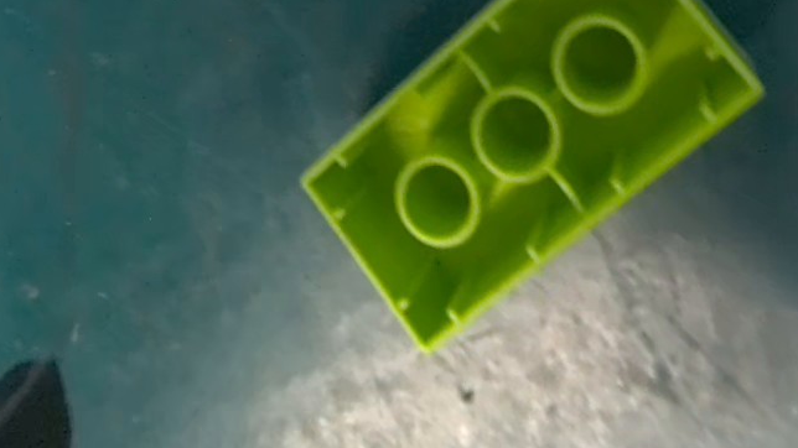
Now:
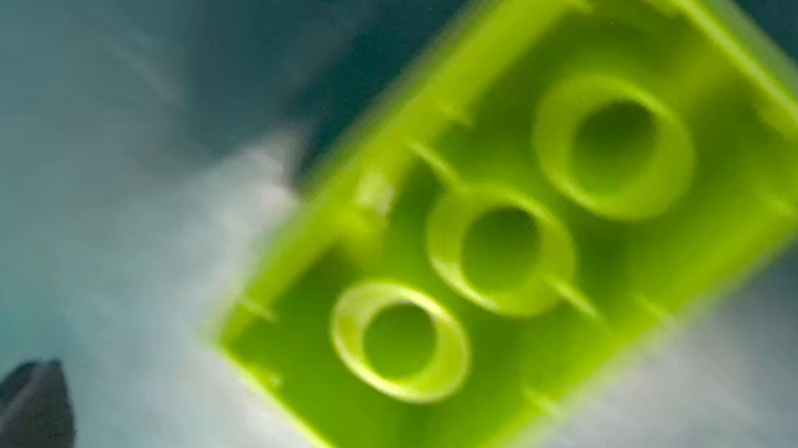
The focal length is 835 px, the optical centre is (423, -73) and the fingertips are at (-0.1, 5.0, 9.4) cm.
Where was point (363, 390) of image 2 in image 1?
[407, 239]
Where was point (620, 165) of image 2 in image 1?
[606, 81]
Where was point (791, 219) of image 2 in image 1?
[717, 123]
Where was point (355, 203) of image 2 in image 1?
[421, 99]
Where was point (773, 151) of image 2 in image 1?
[711, 78]
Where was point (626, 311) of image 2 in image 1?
[600, 190]
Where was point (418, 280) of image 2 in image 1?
[457, 154]
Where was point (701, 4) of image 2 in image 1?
out of view
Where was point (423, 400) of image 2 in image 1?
[444, 247]
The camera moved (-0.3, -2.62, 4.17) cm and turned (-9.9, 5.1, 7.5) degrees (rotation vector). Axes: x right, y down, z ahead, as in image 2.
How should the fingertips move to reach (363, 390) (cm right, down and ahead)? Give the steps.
Match in image 1: (407, 239)
Lens distortion: small
With the camera's turn undone = (407, 239) rotated by (9.9, -5.1, -7.5) degrees = (365, 88)
Disparity in y = 88 - 390 = -302 px
Pixels from centre = 88 - (-73) = 161 px
Depth = (focal length * move down - pixels from centre * move ahead) / disparity = (835 * (-2.62) - 161 * 4.17) / (-302) = (-2187.7 - 671.37) / (-302) = -2859.07 / (-302) = 9.5 cm
Right of the camera ≈ -0.7 cm
Down from the camera ≈ 4.9 cm
Offset = (right, down, depth) - fingertips = (-0.7, 4.9, 9.5) - (-0.1, 5.0, 9.4) = (-0.6, -0.1, 0.1) cm
Would the fingertips close on that exact spot? yes
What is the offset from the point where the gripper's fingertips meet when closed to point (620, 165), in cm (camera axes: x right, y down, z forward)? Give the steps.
Match in image 1: (606, 81)
Lens distortion: small
With the camera's turn undone = (606, 81) rotated by (9.9, -5.1, -7.5) degrees = (536, -85)
Disparity in y = -85 - 165 = -250 px
Pixels from centre = -85 - (-73) = -12 px
Depth = (focal length * move down - pixels from centre * move ahead) / disparity = (835 * (-2.62) - (-12) * 4.17) / (-250) = (-2187.7 - (-50.04)) / (-250) = -2137.66 / (-250) = 8.6 cm
Right of the camera = (x - centre x) * depth / focal length = (620 - 423) * 8.6 / 835 = 2.0 cm
Down from the camera = (y - centre y) * depth / focal length = (165 - (-73)) * 8.6 / 835 = 2.5 cm
Offset = (right, down, depth) - fingertips = (2.0, 2.5, 8.6) - (-0.1, 5.0, 9.4) = (2.1, -2.5, -0.8) cm
Would the fingertips close on that exact spot? no
